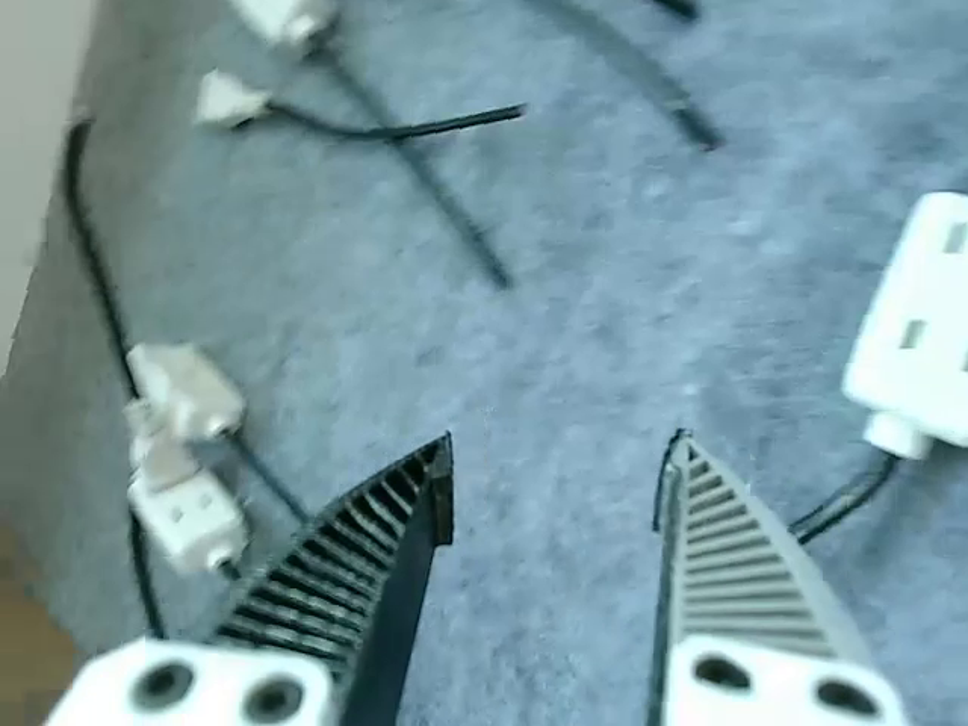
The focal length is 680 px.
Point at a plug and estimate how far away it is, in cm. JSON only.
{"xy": [200, 404], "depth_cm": 27.1}
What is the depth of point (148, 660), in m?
0.076
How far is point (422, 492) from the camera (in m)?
0.114
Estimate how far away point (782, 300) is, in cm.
17.8
